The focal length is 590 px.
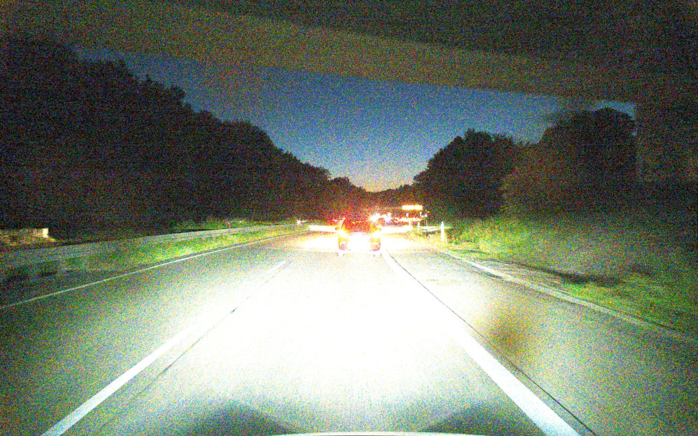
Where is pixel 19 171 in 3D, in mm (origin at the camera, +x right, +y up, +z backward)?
(-31577, 3858, -55363)

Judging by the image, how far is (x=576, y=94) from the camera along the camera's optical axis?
2148 centimetres

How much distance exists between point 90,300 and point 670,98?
20950mm

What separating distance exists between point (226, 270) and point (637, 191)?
1757cm

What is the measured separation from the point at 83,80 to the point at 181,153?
1444 centimetres

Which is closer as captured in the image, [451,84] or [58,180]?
[451,84]

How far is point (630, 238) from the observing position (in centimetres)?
2041

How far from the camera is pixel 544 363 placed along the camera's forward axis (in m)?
6.36

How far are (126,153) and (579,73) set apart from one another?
57.4m

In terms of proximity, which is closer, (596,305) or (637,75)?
(596,305)

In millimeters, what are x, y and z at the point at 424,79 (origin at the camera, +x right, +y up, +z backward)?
(2222, 4110, -18764)

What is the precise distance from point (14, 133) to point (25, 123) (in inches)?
94.0

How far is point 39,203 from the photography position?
5543 centimetres

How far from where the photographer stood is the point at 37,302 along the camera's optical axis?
10.3m

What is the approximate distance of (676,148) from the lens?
23.7m

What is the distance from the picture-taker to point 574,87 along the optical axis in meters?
19.9

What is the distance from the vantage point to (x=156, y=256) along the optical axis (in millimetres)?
19431

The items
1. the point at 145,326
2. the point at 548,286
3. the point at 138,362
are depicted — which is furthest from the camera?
the point at 548,286

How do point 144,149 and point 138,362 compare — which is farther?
point 144,149

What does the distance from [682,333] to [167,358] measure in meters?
6.76

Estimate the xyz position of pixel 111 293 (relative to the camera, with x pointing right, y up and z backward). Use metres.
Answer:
(-4.75, -1.48, -11.47)

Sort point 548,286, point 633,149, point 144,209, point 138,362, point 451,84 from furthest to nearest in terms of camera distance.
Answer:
point 144,209, point 633,149, point 451,84, point 548,286, point 138,362

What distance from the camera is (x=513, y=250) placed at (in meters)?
24.8
